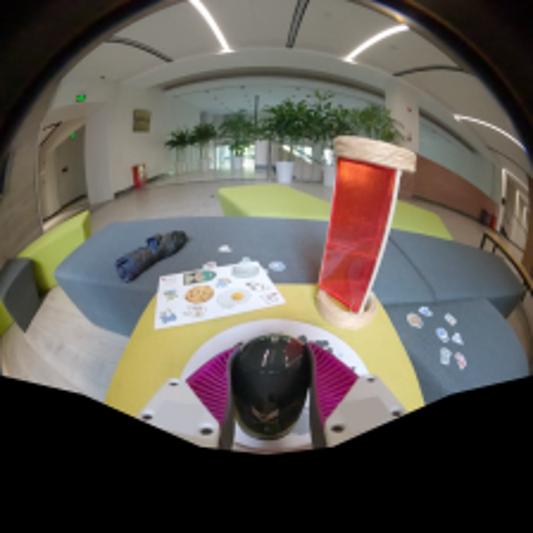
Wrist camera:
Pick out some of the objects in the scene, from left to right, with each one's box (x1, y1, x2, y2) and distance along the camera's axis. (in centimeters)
dark blue folded umbrella: [117, 231, 188, 283]; 43.1 cm
red fire extinguisher box: [133, 164, 148, 188]; 404.6 cm
white sticker sheet: [155, 262, 286, 328]; 33.2 cm
green potted plant: [164, 128, 193, 174]; 500.8 cm
white round plate: [181, 319, 369, 452]; 15.3 cm
green potted plant: [193, 124, 217, 171]; 500.1 cm
green bench: [217, 183, 452, 240]; 102.8 cm
green potted plant: [219, 112, 255, 169]; 496.0 cm
green potted plant: [262, 100, 309, 183]; 292.4 cm
small sticker: [407, 314, 424, 328]; 34.6 cm

